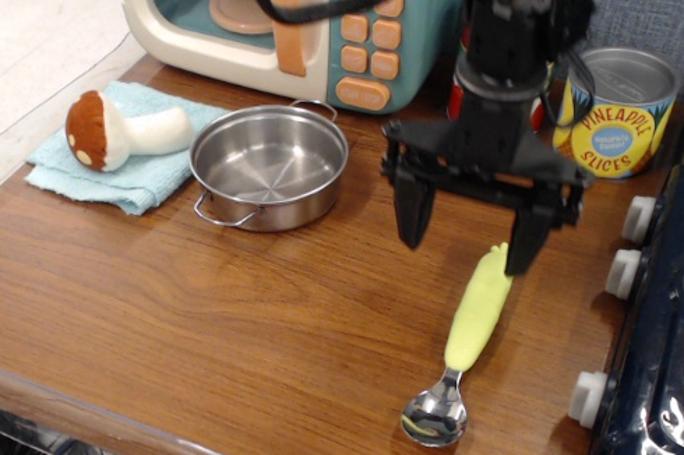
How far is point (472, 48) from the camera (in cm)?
36.5
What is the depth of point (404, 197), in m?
0.431
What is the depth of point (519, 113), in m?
0.375
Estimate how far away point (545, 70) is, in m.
0.373
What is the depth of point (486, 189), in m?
0.419
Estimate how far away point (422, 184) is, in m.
0.420
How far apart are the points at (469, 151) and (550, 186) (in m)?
0.044
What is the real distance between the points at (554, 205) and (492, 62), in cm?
8.0
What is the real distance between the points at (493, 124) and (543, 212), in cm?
5.1
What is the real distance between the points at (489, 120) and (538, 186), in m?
0.053
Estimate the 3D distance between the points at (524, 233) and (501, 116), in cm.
6.6
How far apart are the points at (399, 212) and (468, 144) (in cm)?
5.8
